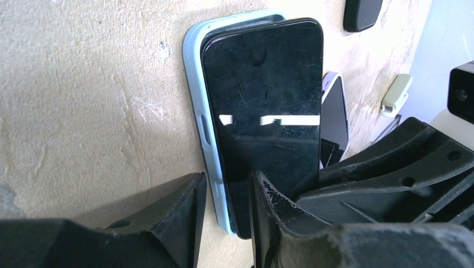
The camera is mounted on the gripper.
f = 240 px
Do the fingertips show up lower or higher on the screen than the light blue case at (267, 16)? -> Lower.
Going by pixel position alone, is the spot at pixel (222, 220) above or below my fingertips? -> Below.
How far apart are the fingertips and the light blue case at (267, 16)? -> ~96 mm.
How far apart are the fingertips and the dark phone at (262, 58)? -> ~72 mm.
